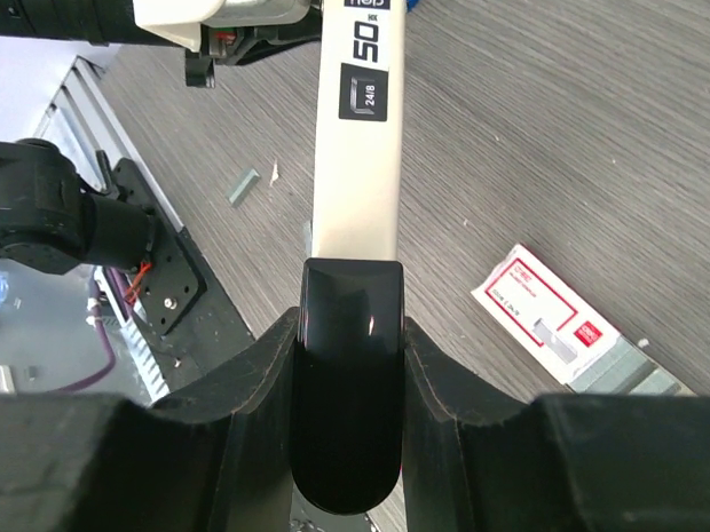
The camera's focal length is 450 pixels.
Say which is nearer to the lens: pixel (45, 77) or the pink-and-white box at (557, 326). the pink-and-white box at (557, 326)
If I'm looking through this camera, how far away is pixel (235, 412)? approx. 6.9 centimeters
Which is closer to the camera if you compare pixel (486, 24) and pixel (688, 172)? pixel (688, 172)
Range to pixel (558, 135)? approx. 25.5 centimeters
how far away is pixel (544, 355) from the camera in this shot approx. 23.2 centimeters
